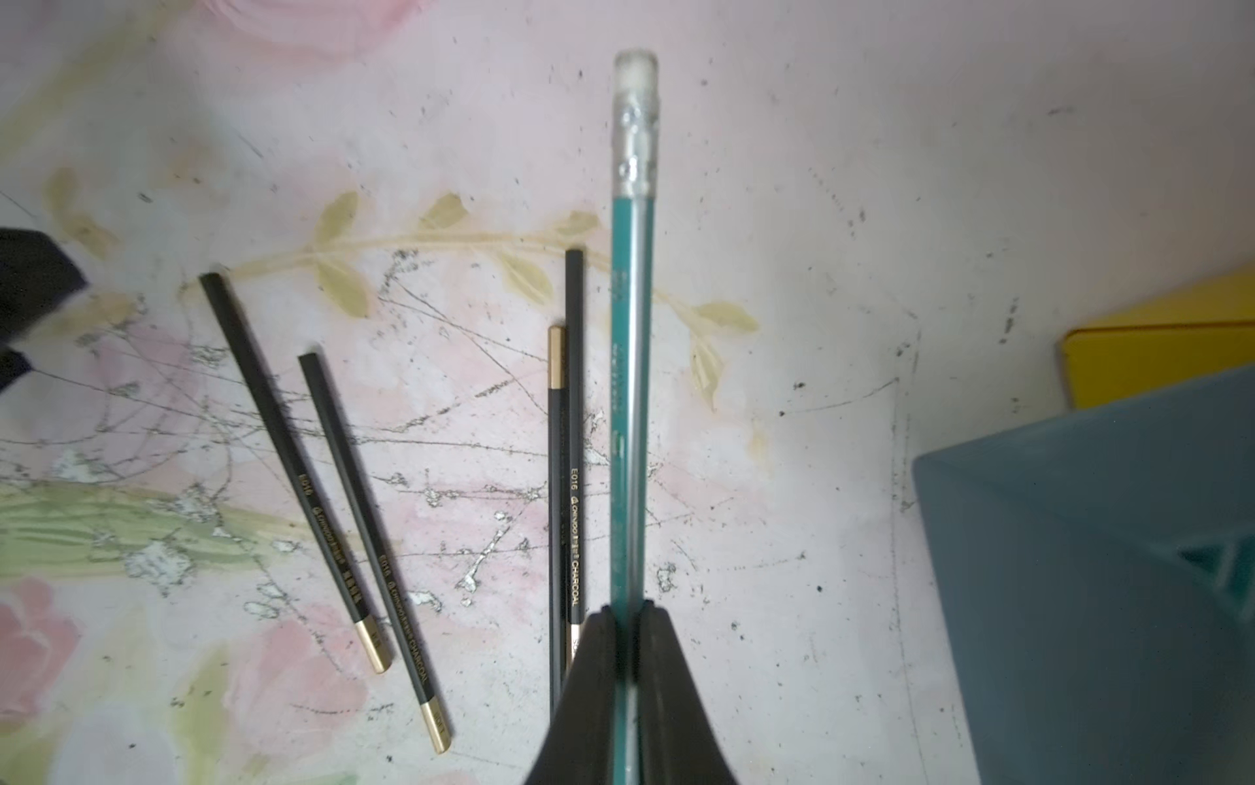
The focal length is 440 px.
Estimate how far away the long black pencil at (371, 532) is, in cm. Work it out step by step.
True size ~ 17.5 cm
Edge pixels: (309, 353), (446, 749)
Size in pixels = sqrt((446 - 309)**2 + (749 - 353)**2) = 419 px
Depth = focal length * true size / size in pixels = 440 * 17.5 / 419 = 18.4 cm
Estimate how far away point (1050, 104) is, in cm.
19.0
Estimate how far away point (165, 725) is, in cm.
20.1
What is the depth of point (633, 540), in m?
0.09
